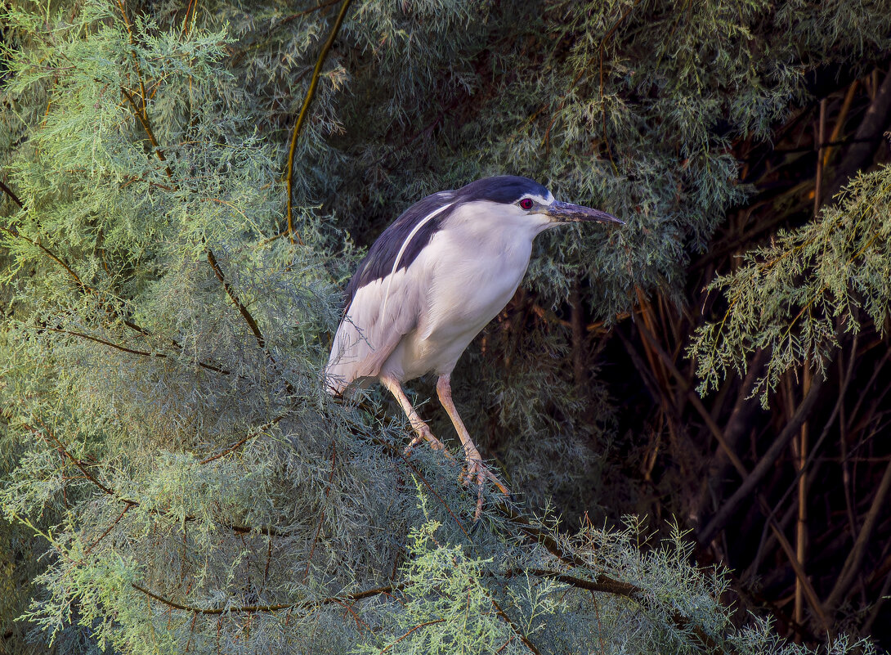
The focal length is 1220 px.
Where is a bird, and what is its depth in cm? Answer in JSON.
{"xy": [443, 290], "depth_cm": 148.7}
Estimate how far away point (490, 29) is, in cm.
184.5
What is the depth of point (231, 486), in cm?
108.9
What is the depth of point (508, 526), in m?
1.233
